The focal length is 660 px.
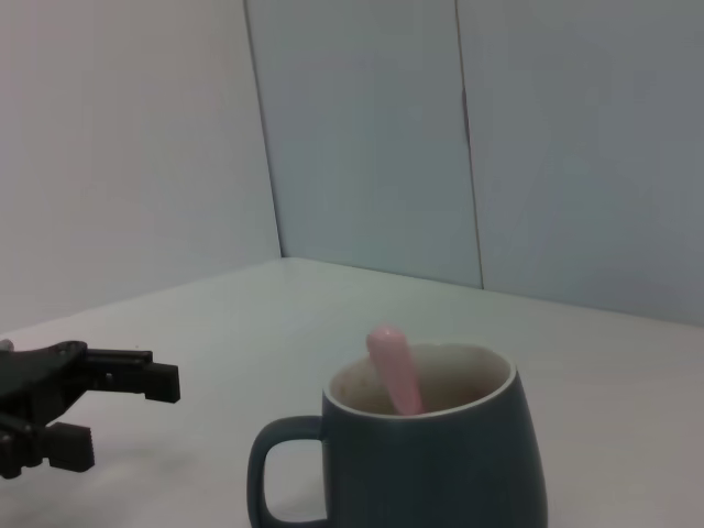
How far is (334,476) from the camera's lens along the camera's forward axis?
26.8 cm

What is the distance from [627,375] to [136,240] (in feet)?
2.024

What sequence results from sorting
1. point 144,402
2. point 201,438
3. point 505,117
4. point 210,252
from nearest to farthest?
point 201,438 < point 144,402 < point 505,117 < point 210,252

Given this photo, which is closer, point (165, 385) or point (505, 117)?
point (165, 385)

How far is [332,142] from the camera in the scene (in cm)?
82.3

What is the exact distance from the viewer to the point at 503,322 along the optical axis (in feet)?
1.925

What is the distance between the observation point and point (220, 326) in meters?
0.691

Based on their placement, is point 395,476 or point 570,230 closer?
point 395,476

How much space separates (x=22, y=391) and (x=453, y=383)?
20.5cm

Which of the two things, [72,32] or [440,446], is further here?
[72,32]

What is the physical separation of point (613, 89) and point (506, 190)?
0.142 meters

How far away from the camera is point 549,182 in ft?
1.934

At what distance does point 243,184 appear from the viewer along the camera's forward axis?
932 millimetres

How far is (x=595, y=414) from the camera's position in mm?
407

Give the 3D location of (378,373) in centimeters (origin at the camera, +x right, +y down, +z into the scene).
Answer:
(0.9, 4.8, 29.7)

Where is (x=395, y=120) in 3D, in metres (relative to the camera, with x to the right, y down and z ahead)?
(0.039, -0.158, 0.724)

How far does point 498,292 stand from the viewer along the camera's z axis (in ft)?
2.216

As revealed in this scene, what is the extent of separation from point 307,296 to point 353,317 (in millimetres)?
114

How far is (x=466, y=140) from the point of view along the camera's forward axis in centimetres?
65.3

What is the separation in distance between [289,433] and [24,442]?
4.64 inches

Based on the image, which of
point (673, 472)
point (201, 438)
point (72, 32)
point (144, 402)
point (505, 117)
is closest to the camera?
point (673, 472)

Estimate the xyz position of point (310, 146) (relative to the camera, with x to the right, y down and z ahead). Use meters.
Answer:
(-0.063, -0.154, 0.862)

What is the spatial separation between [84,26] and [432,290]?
500 millimetres
